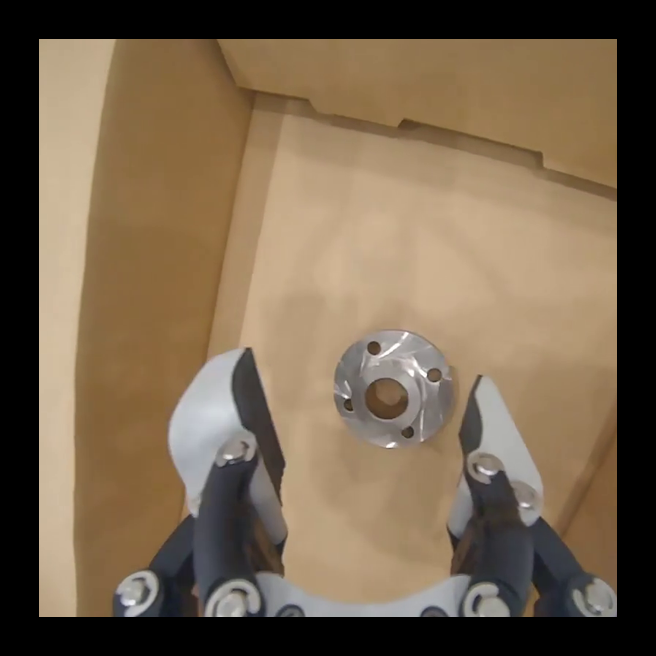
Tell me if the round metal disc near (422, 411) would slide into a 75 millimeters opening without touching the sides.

yes

